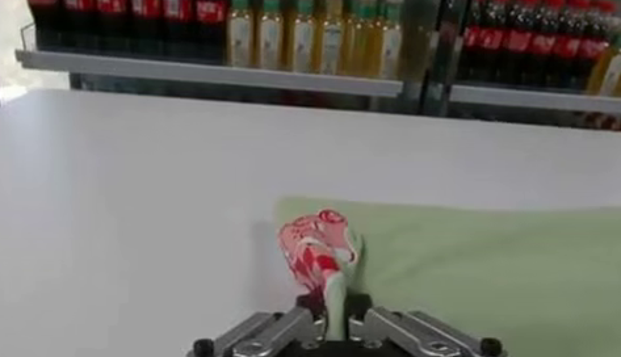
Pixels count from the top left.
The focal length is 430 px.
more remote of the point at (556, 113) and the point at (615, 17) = the point at (556, 113)
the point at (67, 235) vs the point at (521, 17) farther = the point at (521, 17)
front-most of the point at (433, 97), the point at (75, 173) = the point at (75, 173)
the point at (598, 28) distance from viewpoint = 110.4 centimetres
